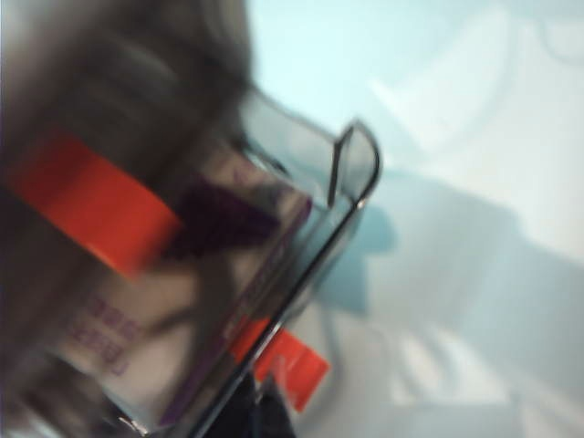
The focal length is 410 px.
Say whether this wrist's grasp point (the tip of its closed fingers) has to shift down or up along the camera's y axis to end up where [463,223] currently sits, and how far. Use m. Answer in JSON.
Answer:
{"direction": "up", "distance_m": 0.036}

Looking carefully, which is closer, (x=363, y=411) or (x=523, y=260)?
(x=363, y=411)

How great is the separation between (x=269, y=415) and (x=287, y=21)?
9.92 inches

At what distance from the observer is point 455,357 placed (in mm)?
189

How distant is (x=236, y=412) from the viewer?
0.081m

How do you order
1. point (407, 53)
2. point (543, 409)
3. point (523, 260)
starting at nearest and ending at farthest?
point (543, 409)
point (523, 260)
point (407, 53)

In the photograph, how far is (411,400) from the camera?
0.598ft

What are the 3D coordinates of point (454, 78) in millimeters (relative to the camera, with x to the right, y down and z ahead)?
(94, -85, 252)

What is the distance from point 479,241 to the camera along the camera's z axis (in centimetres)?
21.1

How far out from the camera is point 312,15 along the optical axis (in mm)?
271

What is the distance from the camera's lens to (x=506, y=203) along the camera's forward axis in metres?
0.219

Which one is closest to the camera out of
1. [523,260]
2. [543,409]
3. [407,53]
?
[543,409]

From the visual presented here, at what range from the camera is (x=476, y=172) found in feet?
0.744

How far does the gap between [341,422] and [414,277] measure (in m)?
0.075

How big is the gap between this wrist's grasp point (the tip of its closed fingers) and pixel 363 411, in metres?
0.104

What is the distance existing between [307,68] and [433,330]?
0.167 metres

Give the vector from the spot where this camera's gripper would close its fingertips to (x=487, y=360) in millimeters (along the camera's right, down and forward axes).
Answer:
(94, 26, 93)

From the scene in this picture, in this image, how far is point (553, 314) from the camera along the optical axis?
0.643ft

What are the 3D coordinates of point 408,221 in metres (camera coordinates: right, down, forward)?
(0.057, 0.001, 0.216)

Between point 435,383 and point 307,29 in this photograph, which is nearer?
point 435,383

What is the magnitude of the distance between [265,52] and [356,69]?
5.8 cm

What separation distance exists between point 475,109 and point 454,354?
0.141 meters

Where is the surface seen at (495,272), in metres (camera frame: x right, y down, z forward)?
(0.096, 0.026, 0.205)

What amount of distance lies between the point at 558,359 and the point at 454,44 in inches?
7.50

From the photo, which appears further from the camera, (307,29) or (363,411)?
(307,29)

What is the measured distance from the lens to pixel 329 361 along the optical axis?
189 mm
